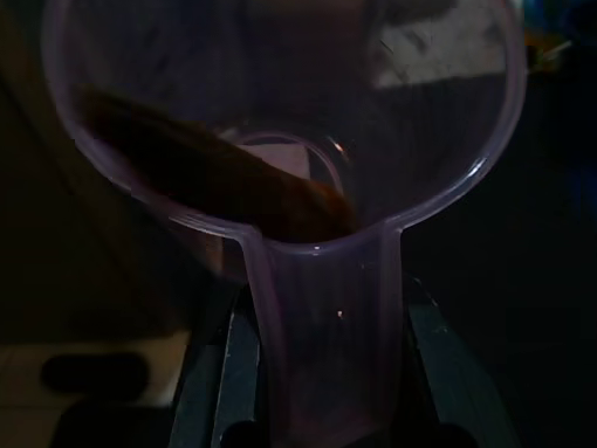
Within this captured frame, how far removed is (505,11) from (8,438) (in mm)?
1020

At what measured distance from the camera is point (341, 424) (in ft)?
0.28

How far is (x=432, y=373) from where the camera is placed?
6.9 cm

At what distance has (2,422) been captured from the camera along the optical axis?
2.816ft

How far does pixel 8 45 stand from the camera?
1.507ft

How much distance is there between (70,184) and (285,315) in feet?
1.89

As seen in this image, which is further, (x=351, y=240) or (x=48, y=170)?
(x=48, y=170)

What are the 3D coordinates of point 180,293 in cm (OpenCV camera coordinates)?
(-20.2, 11.9, 81.2)

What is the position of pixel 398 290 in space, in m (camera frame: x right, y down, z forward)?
(0.016, 0.010, 0.074)

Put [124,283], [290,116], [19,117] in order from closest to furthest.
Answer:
[290,116] → [19,117] → [124,283]

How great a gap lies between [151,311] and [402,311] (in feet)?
2.61

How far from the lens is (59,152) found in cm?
54.1

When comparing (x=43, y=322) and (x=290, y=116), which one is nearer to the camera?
(x=290, y=116)

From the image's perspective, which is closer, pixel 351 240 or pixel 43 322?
pixel 351 240

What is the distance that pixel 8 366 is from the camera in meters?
0.93

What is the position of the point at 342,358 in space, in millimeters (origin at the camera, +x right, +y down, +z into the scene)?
(7, 22, 80)

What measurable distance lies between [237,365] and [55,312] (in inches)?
34.09

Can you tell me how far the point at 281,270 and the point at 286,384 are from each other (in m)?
0.02

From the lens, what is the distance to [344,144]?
0.17 m

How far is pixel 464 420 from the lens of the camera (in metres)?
0.07

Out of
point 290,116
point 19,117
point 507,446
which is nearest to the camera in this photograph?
point 507,446

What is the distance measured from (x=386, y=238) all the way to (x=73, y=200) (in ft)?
2.00

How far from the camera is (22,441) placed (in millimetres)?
827
